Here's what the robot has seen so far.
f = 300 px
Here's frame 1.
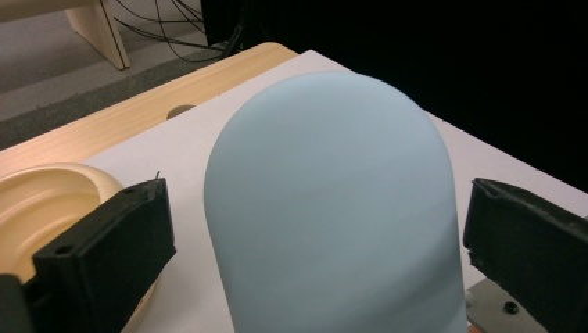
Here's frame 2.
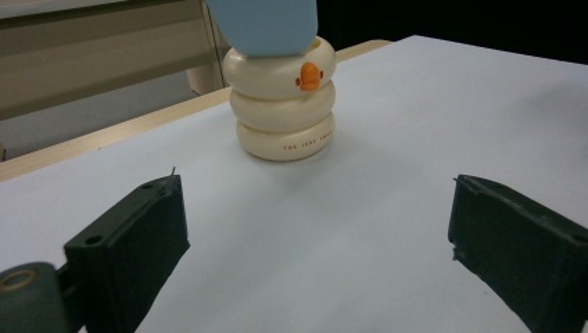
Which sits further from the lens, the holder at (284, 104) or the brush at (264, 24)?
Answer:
the holder
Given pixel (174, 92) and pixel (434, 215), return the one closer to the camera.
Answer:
pixel (434, 215)
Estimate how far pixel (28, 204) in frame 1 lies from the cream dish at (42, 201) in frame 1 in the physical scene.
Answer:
around 0.7 centimetres
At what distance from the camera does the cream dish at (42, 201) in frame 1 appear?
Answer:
around 21.2 centimetres
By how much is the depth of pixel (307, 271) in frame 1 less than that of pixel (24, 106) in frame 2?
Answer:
121.7 centimetres
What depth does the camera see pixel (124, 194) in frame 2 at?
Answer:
around 27.0 centimetres
